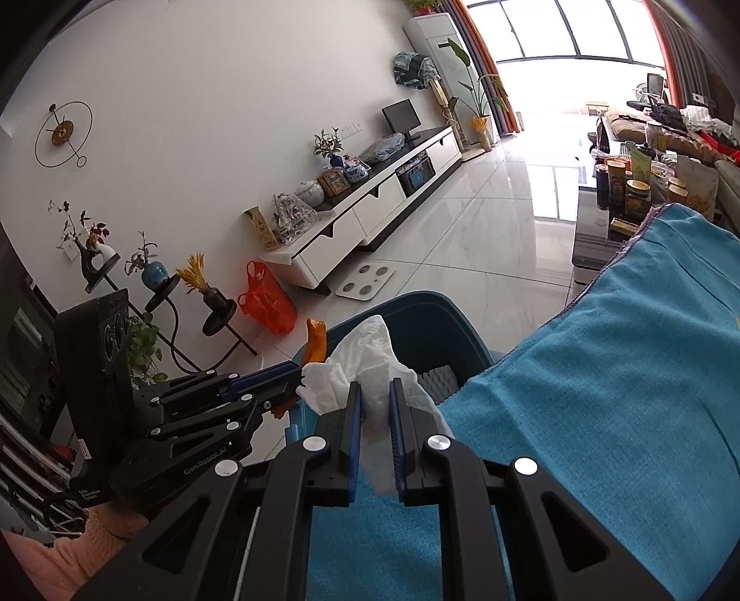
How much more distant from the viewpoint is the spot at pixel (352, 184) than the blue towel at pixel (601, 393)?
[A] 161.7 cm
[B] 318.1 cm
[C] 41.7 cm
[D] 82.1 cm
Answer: A
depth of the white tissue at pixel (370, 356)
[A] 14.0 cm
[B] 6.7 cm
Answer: A
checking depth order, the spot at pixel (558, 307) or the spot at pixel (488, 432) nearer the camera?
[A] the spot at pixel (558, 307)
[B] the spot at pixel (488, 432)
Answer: B
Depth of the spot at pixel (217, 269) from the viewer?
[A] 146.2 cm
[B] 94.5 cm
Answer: A
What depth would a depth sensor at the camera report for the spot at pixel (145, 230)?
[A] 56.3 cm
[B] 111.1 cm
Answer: B
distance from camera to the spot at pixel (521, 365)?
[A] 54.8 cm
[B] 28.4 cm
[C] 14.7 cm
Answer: C
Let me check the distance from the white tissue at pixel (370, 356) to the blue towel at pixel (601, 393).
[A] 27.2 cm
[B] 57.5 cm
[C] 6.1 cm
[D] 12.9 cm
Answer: D
